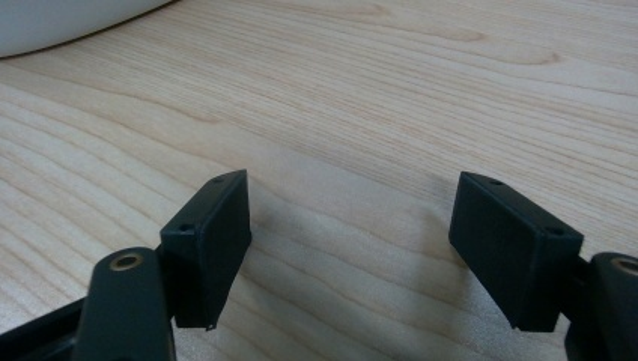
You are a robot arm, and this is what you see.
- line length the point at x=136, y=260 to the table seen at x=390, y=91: 12.2 cm
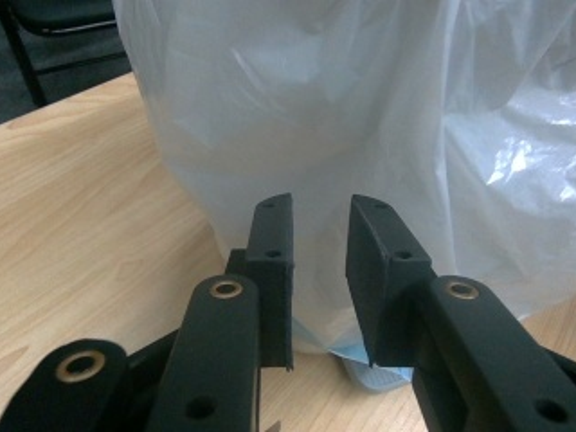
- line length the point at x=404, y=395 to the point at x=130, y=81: 37.2 cm
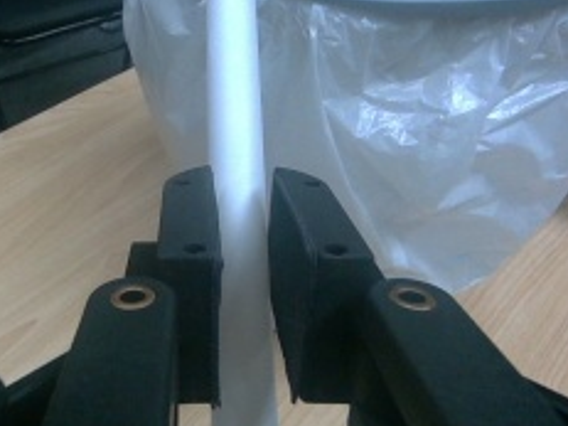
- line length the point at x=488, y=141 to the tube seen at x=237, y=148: 14.5 cm
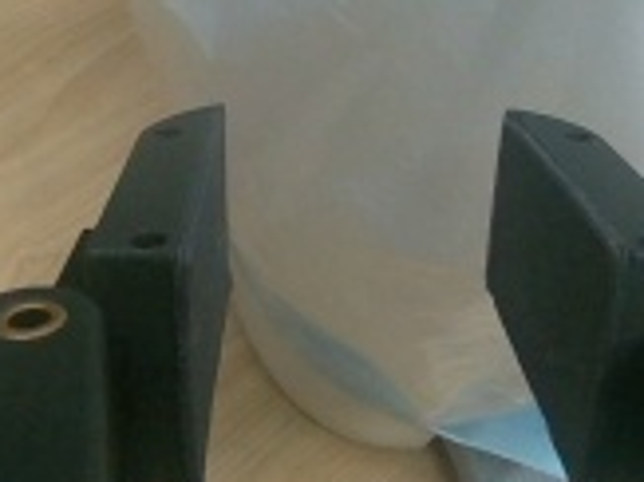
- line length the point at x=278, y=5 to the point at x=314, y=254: 5.2 cm
